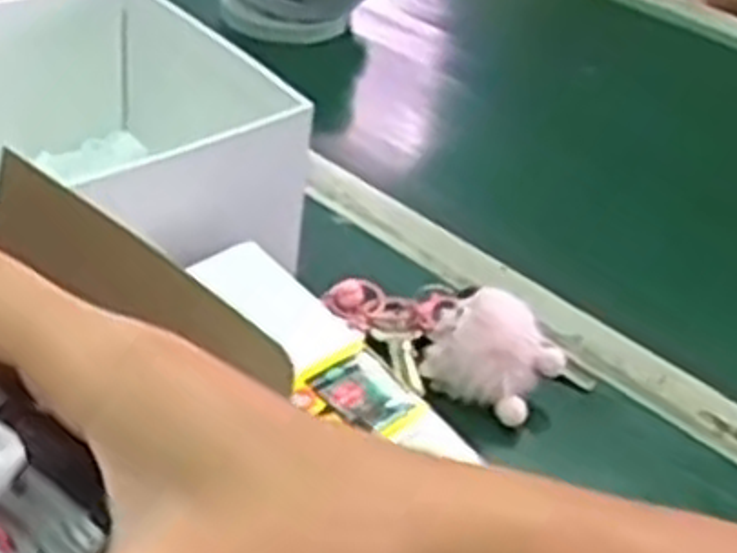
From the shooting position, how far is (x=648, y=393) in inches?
23.39

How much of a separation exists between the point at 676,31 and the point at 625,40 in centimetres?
4.4

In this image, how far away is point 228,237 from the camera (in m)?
0.583

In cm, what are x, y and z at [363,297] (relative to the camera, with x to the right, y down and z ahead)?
(-0.3, 1.1, 61.5)

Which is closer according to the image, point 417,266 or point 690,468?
point 690,468

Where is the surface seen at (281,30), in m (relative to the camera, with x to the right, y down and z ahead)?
(-0.067, -0.191, 0.887)

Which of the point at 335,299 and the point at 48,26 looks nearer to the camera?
the point at 335,299

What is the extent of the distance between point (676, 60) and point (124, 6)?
0.516 metres

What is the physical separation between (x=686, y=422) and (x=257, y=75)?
0.271 m

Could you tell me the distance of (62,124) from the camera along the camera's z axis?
71.9 cm

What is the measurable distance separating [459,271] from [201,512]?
438 millimetres

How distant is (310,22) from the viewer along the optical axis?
0.881 m

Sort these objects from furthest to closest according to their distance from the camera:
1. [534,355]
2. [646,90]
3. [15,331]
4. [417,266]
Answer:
[646,90] > [417,266] > [534,355] > [15,331]

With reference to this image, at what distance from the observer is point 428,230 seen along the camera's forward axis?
2.225ft

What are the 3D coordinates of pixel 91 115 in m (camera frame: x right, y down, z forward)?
(-0.172, -0.100, 0.703)

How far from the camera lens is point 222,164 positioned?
1.866 ft

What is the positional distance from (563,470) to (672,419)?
0.210ft

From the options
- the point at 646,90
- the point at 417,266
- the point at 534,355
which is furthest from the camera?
the point at 646,90

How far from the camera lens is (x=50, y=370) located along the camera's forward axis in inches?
9.37

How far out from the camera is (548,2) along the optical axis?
1.036 meters

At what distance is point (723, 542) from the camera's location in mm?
336

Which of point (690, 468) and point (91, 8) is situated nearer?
point (690, 468)

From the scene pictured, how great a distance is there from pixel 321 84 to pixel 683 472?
0.449 meters
